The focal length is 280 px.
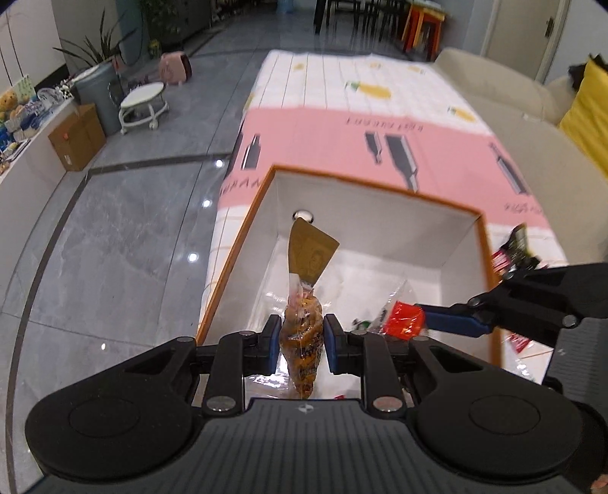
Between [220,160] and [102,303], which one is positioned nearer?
[102,303]

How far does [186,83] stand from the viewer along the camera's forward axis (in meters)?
1.546

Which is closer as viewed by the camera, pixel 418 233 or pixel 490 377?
pixel 490 377

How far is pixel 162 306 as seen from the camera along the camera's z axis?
0.704 m

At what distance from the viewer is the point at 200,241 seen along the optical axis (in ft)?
2.726

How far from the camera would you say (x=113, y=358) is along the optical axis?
60.8 cm

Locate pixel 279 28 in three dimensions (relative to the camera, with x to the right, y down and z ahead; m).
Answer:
(-0.306, -2.677, 2.553)

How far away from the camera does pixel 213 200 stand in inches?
36.53

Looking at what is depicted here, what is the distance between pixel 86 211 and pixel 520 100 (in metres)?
1.791

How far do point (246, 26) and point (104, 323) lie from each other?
11.930ft

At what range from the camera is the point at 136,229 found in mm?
852

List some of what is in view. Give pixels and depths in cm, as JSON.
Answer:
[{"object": "box", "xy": [462, 243], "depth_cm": 27.0}]

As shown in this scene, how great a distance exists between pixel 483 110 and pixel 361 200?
2.379 feet

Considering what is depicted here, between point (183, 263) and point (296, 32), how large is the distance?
297.1cm

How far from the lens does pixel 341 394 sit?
250 mm

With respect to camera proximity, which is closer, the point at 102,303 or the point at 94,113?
the point at 102,303

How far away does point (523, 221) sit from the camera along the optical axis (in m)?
0.393

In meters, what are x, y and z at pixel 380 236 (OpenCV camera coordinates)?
(0.082, -0.020, 0.302)
